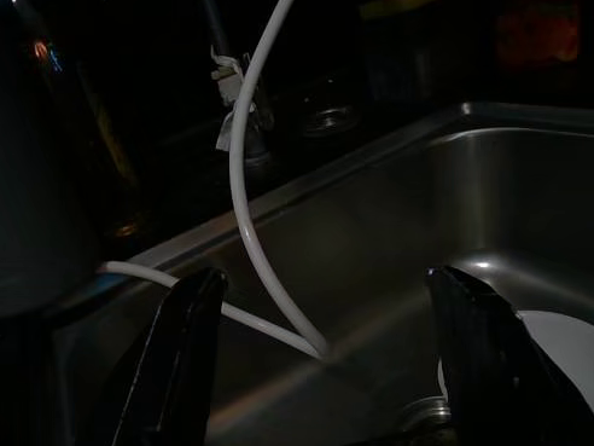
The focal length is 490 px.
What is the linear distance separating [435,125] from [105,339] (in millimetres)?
400

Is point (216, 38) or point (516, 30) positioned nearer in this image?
point (216, 38)

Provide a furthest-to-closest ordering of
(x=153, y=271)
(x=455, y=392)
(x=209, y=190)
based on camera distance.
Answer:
(x=209, y=190)
(x=153, y=271)
(x=455, y=392)

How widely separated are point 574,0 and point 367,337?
41.4 cm

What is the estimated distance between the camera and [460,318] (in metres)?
0.092

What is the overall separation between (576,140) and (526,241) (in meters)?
0.126

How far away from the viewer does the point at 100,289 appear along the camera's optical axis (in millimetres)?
404

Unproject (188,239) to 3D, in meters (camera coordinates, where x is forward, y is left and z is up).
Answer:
(0.436, 0.096, -0.015)

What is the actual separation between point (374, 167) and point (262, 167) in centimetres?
11.4

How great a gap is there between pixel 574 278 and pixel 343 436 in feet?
0.950

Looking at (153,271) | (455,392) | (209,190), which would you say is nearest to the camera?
(455,392)

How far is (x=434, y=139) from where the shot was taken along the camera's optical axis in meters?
0.532

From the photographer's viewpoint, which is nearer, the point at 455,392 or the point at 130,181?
the point at 455,392

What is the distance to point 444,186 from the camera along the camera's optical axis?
540 millimetres

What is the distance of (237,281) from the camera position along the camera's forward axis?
0.454m

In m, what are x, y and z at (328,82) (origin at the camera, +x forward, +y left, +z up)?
(0.591, -0.039, 0.167)

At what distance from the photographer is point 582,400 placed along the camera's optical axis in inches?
2.73

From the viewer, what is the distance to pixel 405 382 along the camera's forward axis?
19.09 inches

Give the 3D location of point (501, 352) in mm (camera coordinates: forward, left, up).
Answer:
(76, -32, -20)

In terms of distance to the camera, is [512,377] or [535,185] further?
[535,185]

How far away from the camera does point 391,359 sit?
1.672 feet

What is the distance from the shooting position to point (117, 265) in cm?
40.0

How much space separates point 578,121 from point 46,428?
1.650 feet
